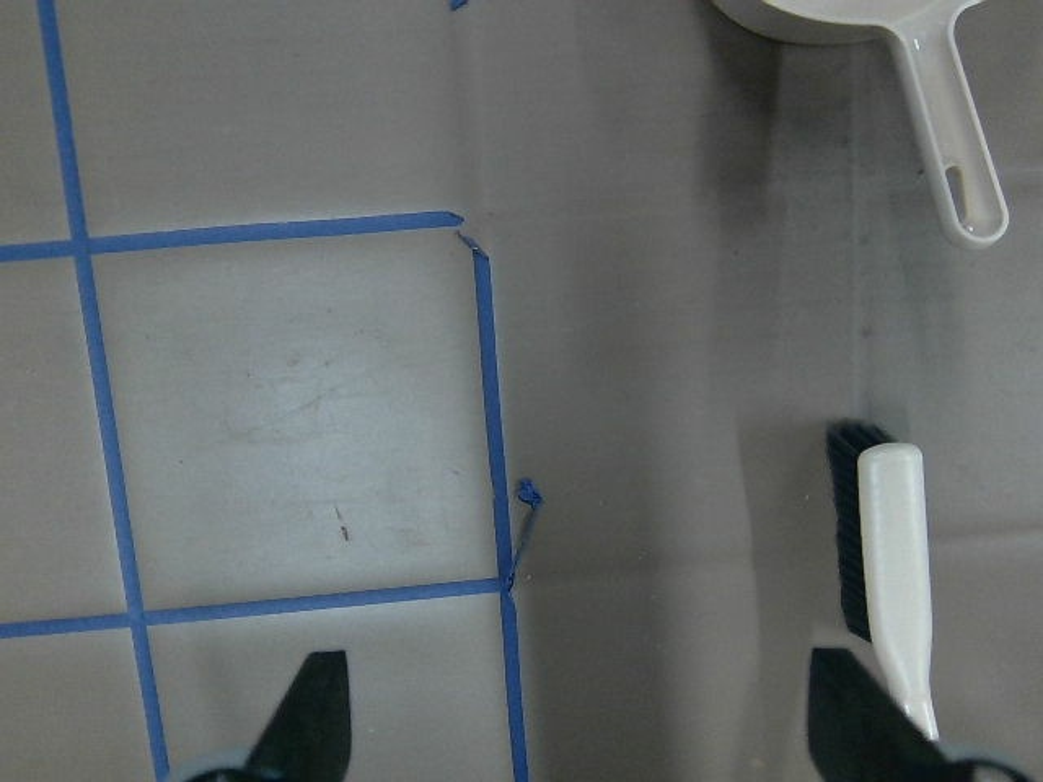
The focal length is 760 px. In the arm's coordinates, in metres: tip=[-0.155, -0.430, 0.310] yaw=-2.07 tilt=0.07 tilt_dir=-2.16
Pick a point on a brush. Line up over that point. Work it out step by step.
Brush: at (877, 471)
Where the gripper would land: (515, 424)
Error right in the image: about 0.210 m
Error up in the image: about -0.026 m
Image right, in the arm's axes = (cos(yaw), sin(yaw)) = (cos(-2.07), sin(-2.07)) = (-0.479, -0.878)
Image up, in the arm's axes = (-sin(yaw), cos(yaw)) = (0.878, -0.479)
Move = error right * image right + error up * image up = 0.210 * (-0.479, -0.878) + (-0.026) * (0.878, -0.479) = (-0.123, -0.172) m
Goal = tip + move = (-0.155, -0.430) + (-0.123, -0.172) = (-0.278, -0.602) m
Distance to move = sqrt((-0.123)^2 + (-0.172)^2) = 0.211 m
Lined up to begin with (within 0.02 m)? 0.211 >= 0.02, so no
